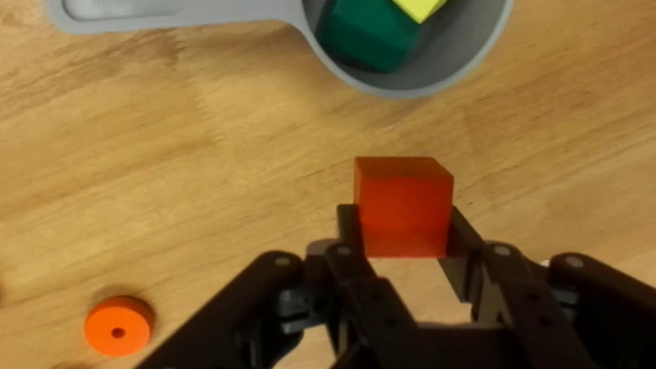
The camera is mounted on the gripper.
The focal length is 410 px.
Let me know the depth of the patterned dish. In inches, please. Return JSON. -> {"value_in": null}
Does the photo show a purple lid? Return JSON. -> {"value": false}
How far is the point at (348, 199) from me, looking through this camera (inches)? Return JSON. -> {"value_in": 9.7}
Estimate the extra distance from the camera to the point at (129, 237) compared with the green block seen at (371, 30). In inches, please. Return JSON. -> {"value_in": 2.2}
